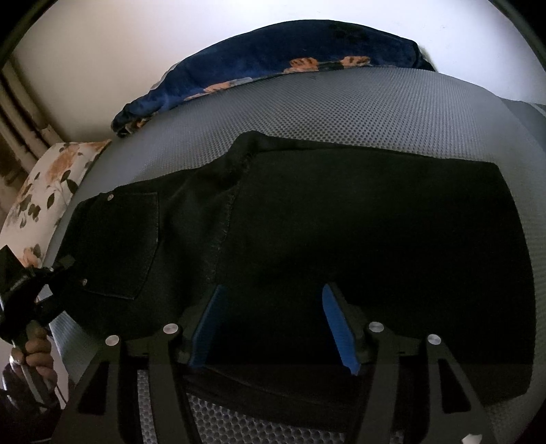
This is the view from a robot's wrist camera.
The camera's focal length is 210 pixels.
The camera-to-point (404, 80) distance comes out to 24.7 centimeters.
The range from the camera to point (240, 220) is 16.5 centimeters.
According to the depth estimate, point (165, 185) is 21.4 centimeters from the camera.
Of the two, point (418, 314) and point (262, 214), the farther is point (262, 214).
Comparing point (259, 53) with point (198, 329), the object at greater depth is point (259, 53).
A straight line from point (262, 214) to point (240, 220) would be 1.8 centimeters long.
